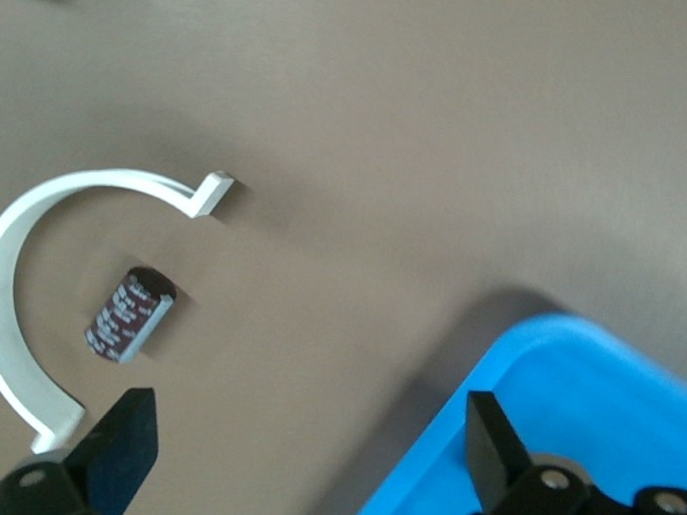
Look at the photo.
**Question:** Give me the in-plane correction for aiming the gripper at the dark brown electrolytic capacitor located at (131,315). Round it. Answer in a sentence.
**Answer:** The end effector points straight at the dark brown electrolytic capacitor located at (131,315) after shifting 0.10 m left and 0.00 m up.

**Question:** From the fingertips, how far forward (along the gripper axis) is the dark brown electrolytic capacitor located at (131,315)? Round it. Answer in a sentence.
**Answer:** Looking down the gripper's axis, the fingertips are behind the dark brown electrolytic capacitor located at (131,315) by 0.11 m.

